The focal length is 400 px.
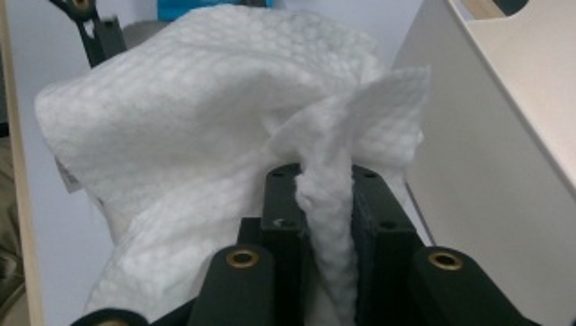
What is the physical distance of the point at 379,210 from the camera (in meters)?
0.079

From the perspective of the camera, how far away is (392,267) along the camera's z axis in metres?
0.073

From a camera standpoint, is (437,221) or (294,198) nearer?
(294,198)

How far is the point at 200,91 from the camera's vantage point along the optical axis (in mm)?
88

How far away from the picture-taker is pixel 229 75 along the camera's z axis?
0.087 meters

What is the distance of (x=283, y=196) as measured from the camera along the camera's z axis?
8.6cm

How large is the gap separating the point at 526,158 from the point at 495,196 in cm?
3.8

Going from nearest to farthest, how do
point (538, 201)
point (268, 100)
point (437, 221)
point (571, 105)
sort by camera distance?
point (268, 100), point (538, 201), point (437, 221), point (571, 105)

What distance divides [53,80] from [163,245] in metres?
0.324

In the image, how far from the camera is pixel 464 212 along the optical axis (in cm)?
27.6

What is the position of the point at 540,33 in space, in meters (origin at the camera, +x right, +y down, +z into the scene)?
(0.234, -0.120, 0.368)

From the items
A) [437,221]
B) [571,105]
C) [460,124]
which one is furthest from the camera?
[571,105]

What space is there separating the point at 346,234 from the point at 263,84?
0.039 m

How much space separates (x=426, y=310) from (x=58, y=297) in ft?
0.910

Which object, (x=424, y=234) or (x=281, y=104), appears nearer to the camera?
(x=281, y=104)

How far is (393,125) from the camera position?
11.0cm

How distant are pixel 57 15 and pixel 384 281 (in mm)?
437

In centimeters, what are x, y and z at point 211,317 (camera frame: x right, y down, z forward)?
(-1.1, 2.2, 5.4)

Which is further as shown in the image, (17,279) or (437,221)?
(17,279)

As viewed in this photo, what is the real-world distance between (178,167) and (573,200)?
18.9 cm

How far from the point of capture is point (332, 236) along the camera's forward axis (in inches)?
3.28

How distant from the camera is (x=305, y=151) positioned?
0.093 metres

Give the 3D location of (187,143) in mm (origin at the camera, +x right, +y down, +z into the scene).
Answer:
(-26, -5, 100)
